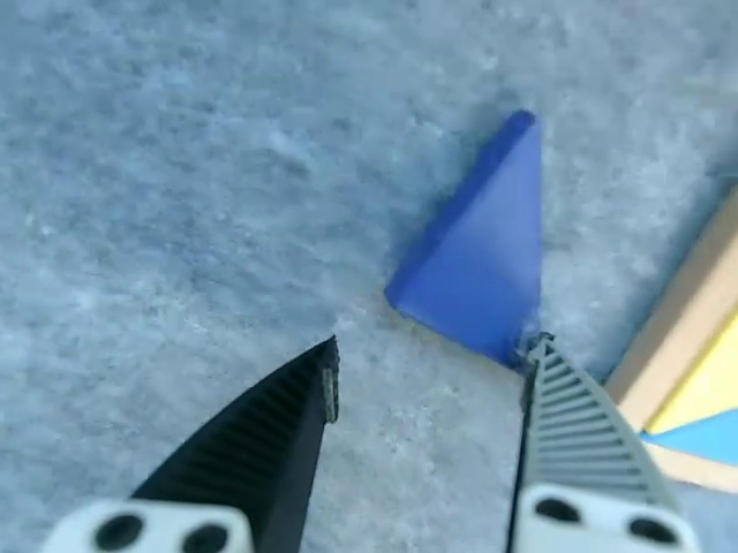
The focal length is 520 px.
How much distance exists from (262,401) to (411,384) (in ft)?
0.15

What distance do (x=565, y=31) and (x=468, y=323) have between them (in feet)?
0.20

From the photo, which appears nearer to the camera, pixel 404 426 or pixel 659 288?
pixel 659 288

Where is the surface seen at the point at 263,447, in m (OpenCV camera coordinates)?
(-0.019, 0.031, 0.094)

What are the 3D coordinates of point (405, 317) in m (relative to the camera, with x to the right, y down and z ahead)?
(0.008, 0.010, 0.127)

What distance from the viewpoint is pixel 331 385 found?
0.12m

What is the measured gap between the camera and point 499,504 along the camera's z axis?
15.6 centimetres

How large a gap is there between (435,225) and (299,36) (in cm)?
4.6

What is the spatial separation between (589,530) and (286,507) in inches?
1.89

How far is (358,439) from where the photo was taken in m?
0.14

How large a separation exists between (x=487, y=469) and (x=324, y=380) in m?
0.06

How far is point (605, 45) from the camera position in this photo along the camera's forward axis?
0.10 metres

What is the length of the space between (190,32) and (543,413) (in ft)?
0.32

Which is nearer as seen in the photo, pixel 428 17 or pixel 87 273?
pixel 428 17

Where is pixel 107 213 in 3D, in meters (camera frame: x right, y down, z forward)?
(-0.058, -0.014, 0.116)

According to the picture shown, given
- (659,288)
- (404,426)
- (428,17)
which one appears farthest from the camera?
(404,426)

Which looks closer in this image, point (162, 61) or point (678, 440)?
point (162, 61)

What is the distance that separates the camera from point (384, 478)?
15.2 centimetres

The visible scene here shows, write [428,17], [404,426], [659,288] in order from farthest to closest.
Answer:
[404,426] → [659,288] → [428,17]

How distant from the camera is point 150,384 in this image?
138 millimetres

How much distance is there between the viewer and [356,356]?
133mm

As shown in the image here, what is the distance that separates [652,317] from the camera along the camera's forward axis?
4.93 inches

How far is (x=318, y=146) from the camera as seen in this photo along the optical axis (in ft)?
0.36
